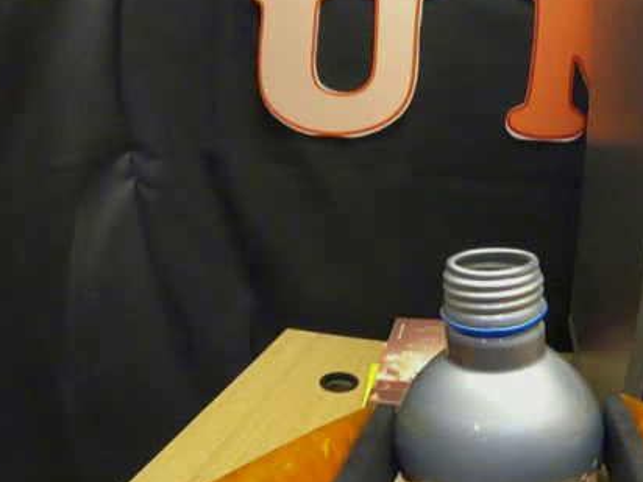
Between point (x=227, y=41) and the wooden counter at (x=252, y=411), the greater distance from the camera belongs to point (x=227, y=41).
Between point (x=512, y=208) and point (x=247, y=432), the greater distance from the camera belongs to point (x=512, y=208).
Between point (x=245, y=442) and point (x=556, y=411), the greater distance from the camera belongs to point (x=245, y=442).
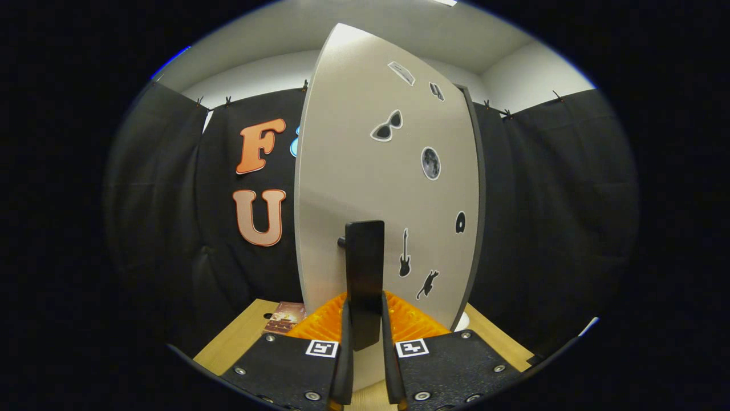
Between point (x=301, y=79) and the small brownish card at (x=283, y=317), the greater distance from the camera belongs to point (x=301, y=79).
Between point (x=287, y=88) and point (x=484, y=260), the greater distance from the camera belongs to point (x=287, y=88).
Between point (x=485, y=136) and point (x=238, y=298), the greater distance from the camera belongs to point (x=238, y=298).
